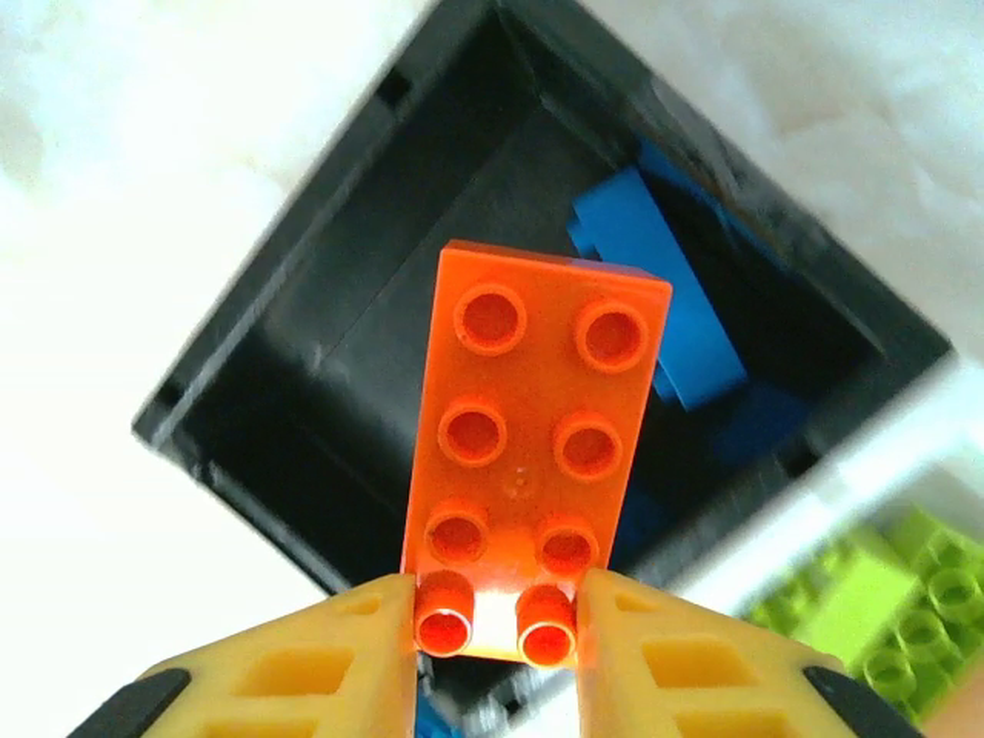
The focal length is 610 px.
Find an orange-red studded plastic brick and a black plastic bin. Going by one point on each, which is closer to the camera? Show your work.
Orange-red studded plastic brick: at (545, 342), depth ≈ 8.3 cm
Black plastic bin: at (511, 106), depth ≈ 17.6 cm
Depths: 8.3 < 17.6
Answer: orange-red studded plastic brick
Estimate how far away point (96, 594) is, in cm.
26.9
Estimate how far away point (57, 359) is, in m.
0.246
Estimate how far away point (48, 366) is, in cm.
24.7
